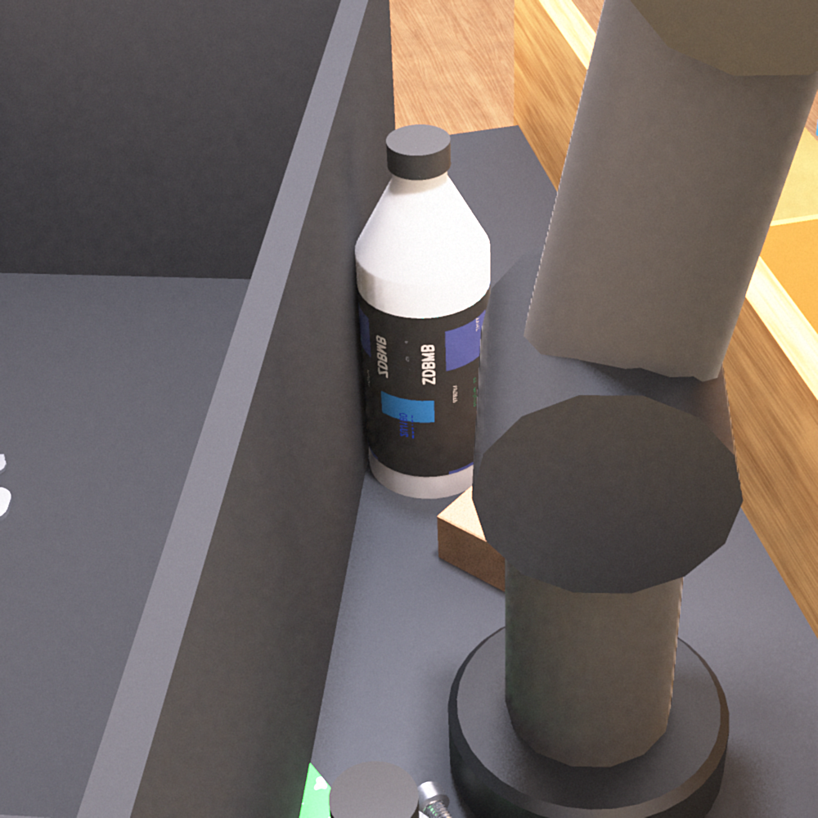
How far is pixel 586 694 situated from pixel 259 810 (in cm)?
13.4

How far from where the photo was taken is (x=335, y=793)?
20.55 inches

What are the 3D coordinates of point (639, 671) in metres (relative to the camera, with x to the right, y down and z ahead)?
(0.089, 0.102, 0.609)

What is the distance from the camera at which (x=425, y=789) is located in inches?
25.89

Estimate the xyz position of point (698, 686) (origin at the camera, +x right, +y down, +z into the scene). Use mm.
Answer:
(124, 119, 671)

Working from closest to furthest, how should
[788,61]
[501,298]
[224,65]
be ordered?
[788,61]
[501,298]
[224,65]

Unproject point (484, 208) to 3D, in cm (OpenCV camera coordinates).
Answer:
(5.1, -13.5, 105.3)

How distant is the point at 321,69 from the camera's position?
73.3cm

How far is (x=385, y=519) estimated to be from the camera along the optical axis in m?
0.814

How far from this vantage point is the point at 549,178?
3.544ft

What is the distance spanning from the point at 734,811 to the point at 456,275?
27.2 centimetres

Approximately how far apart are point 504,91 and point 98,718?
2.270 meters

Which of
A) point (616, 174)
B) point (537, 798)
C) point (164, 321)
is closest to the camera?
point (616, 174)

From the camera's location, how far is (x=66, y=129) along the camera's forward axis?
0.936m

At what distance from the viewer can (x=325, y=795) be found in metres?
0.675

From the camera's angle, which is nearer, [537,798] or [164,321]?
[537,798]

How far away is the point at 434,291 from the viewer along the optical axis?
2.442 feet

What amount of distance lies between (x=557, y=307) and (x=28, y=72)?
508mm

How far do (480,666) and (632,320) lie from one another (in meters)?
0.234

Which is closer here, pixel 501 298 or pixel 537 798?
pixel 501 298

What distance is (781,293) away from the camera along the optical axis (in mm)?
757

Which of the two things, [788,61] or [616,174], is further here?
[616,174]

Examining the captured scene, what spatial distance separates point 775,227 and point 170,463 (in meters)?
1.309
